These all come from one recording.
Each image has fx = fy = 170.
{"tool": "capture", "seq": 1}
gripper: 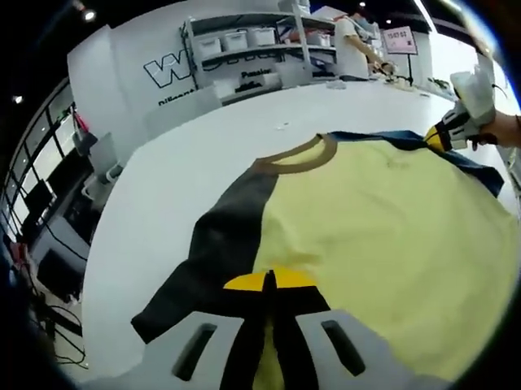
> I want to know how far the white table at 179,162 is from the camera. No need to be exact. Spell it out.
thirty-three centimetres
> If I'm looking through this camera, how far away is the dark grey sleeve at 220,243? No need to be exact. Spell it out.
fourteen centimetres
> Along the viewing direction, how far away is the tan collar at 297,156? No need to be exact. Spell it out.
twenty-four centimetres
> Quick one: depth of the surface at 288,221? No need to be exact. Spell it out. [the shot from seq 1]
fifteen centimetres
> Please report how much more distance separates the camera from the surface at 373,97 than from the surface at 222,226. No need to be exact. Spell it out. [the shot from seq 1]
thirty-seven centimetres
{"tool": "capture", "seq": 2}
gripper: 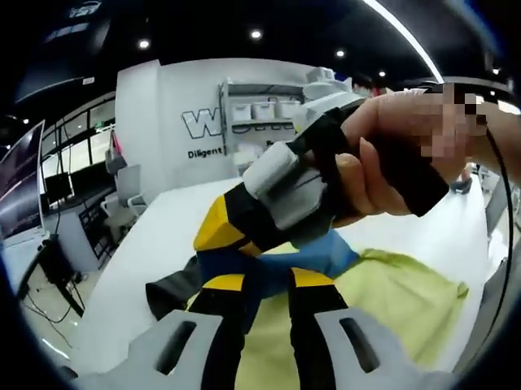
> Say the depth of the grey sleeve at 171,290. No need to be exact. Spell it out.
nineteen centimetres
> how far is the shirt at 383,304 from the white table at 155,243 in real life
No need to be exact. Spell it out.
forty-eight centimetres
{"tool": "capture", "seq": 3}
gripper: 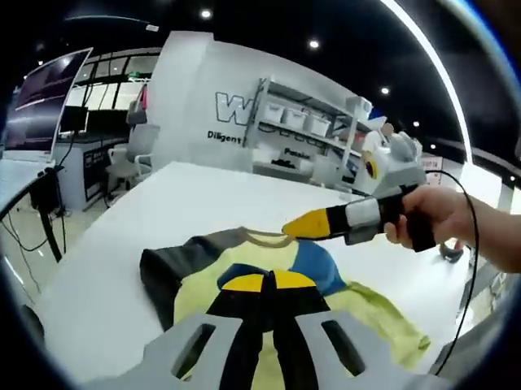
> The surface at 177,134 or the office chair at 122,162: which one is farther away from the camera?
the surface at 177,134
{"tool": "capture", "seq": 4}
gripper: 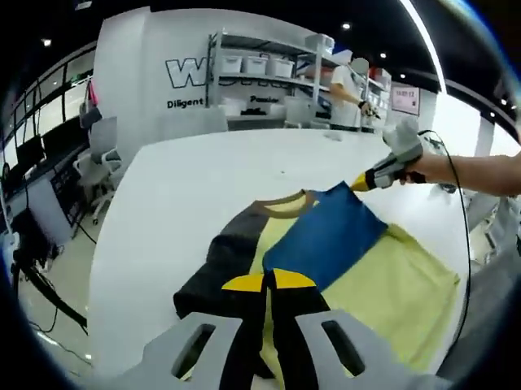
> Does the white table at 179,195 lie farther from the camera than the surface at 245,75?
no
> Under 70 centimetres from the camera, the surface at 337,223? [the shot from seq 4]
yes
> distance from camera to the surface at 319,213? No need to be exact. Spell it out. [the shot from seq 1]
fifteen centimetres
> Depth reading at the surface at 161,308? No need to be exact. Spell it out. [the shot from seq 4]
fifteen centimetres
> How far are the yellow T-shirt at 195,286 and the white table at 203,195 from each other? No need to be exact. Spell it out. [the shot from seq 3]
thirty-nine centimetres
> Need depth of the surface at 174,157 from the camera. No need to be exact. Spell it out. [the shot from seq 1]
thirty-eight centimetres
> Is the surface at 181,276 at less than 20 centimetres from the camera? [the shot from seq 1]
yes
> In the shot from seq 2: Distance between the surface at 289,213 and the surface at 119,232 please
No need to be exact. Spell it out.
two hundred twenty-eight centimetres
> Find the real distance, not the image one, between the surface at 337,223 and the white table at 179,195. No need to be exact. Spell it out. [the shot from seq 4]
thirty-three centimetres
